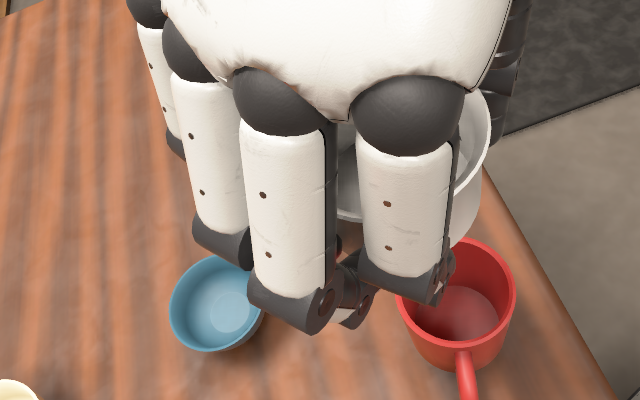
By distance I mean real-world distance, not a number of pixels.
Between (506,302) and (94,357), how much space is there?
0.360m

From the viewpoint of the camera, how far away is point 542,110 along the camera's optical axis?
1462 millimetres

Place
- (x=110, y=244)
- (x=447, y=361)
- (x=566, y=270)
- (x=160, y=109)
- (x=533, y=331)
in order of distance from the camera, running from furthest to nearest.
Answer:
(x=566, y=270)
(x=160, y=109)
(x=110, y=244)
(x=533, y=331)
(x=447, y=361)

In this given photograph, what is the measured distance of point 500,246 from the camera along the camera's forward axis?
42.9cm

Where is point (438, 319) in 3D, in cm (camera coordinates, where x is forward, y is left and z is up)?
(40.5, -9.3, -9.4)

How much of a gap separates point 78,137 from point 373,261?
57.2cm

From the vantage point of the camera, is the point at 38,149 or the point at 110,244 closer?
the point at 110,244

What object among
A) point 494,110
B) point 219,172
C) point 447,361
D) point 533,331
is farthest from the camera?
point 533,331

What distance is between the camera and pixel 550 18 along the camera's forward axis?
162.5 centimetres

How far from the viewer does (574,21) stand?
5.234ft

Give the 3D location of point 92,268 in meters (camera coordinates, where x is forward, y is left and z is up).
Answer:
(0.520, 0.229, -0.069)

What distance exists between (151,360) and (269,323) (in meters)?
0.111

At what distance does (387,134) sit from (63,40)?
76.7 centimetres

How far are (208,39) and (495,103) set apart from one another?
0.148m

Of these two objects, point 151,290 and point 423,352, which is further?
point 151,290

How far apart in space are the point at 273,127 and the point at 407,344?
32.8 cm

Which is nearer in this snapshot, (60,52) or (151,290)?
(151,290)

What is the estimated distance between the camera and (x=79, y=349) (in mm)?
477

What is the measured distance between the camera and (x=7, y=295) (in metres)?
0.529

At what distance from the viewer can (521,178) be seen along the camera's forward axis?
1392mm

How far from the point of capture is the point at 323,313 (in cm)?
16.1

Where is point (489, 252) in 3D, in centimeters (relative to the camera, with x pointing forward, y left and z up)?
(34.0, -11.2, -3.5)

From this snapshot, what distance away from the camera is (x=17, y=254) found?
0.554 m
